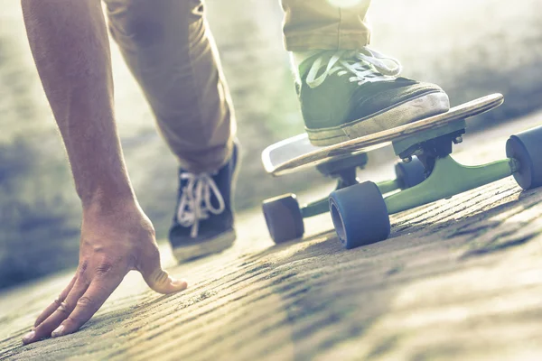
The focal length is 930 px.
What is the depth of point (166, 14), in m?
1.17
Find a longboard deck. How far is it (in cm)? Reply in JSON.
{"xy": [318, 155], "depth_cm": 103.0}
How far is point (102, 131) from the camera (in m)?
0.97
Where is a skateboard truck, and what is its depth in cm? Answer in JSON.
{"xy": [434, 181], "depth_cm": 99.6}
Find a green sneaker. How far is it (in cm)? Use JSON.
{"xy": [360, 95], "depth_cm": 102.7}
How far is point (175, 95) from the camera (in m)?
1.28
